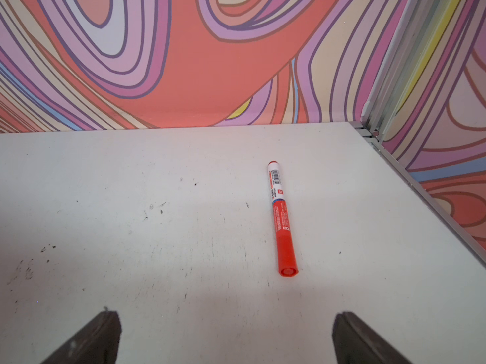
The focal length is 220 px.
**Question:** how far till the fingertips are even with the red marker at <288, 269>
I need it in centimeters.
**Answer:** 8.5

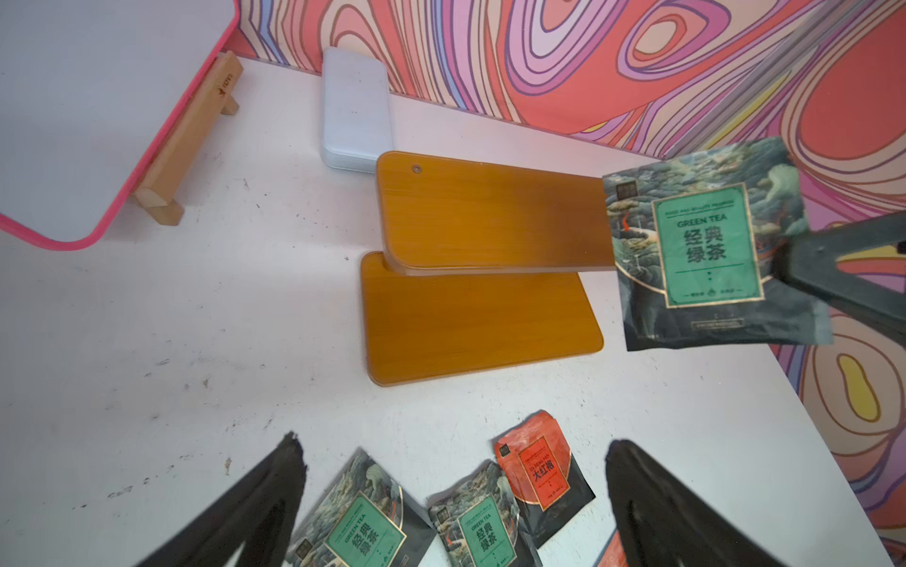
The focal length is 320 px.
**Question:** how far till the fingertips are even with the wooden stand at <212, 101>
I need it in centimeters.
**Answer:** 29.0

